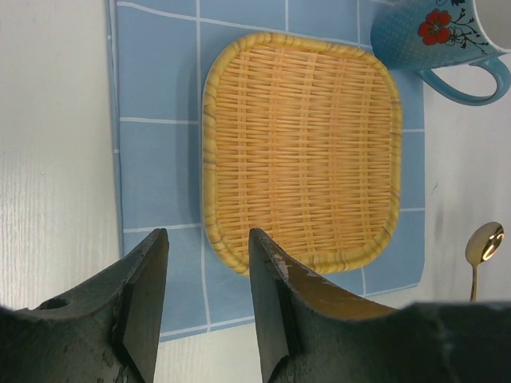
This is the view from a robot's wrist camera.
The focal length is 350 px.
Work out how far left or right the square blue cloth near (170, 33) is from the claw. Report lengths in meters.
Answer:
About 0.029 m left, I think.
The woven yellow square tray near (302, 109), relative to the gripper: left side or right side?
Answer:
The woven yellow square tray near (302, 109)? right.
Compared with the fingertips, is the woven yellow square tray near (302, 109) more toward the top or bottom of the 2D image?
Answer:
The woven yellow square tray near (302, 109) is nearer the top of the 2D image than the fingertips.
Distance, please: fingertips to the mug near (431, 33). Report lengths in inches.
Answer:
10.2 in from the fingertips.
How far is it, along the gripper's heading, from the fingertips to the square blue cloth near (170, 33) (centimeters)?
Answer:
Still 18.2 cm.
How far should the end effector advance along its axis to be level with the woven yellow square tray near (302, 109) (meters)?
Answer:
Around 0.166 m forward.
